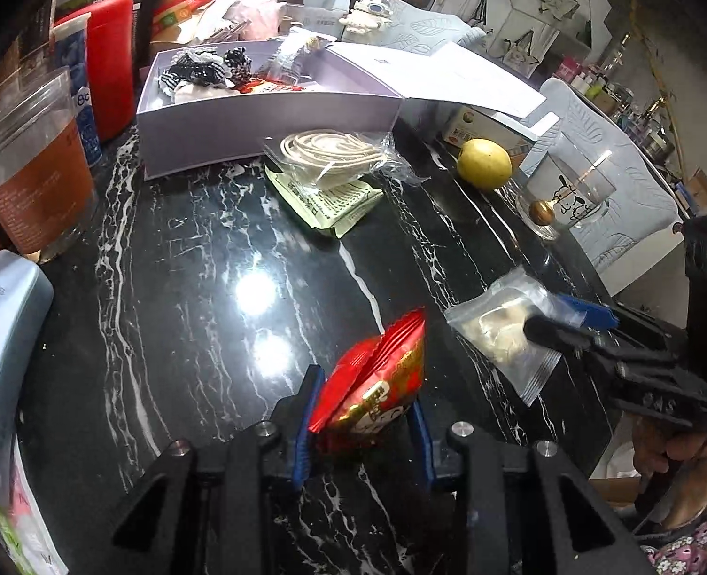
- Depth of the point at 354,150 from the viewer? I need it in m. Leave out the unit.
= 0.190
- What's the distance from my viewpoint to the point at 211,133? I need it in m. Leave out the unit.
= 0.168
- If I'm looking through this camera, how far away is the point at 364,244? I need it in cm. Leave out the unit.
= 18.8
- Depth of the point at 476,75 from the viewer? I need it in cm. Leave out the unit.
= 34.1
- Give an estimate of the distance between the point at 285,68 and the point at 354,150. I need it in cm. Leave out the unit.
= 19.8
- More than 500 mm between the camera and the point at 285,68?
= No
